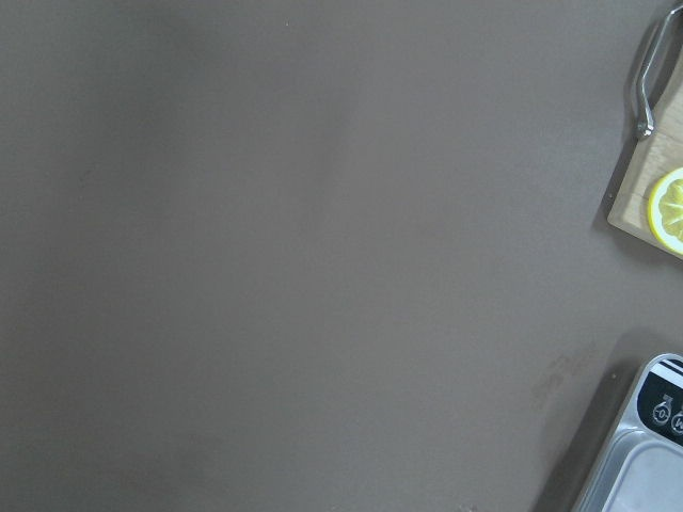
**Question:** Check whether the distance from the camera to pixel (x=22, y=226) exceeds 10 cm.
a. No
b. Yes
**Answer:** b.

**Question:** Determine the distance from pixel (x=22, y=226) to pixel (x=667, y=229).
a. 71.9 cm
b. 39.7 cm
c. 130.3 cm
**Answer:** b.

**Question:** From the camera, how far is pixel (x=86, y=480)?
a. 29.6 cm
b. 14.4 cm
c. 7.0 cm
d. 60.9 cm
**Answer:** a.

**Question:** Pixel (x=29, y=415) is how far from pixel (x=100, y=144)?
a. 9.4 cm
b. 16.7 cm
**Answer:** b.

**Question:** Give me the range from the camera to pixel (x=29, y=415).
a. 119.8 cm
b. 29.3 cm
c. 59.2 cm
**Answer:** b.

**Question:** is pixel (x=140, y=260) further away than 42 cm from cam
a. No
b. Yes
**Answer:** a.

**Question:** Give the depth of pixel (x=667, y=229) relative to the camera.
a. 99.7 cm
b. 56.0 cm
c. 31.4 cm
**Answer:** c.

**Question:** Report the depth value at pixel (x=43, y=457).
a. 49.4 cm
b. 29.3 cm
**Answer:** b.

